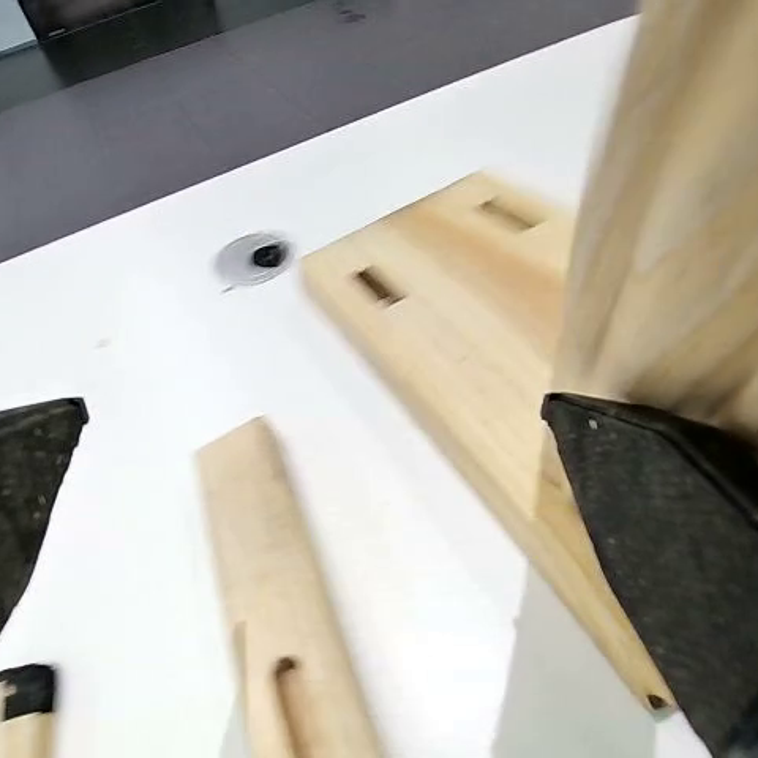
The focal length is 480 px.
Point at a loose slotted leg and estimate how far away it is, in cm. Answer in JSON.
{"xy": [280, 616], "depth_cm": 17.3}
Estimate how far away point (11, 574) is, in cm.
7.6
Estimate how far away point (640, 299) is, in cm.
8.3
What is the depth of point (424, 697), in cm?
15.8
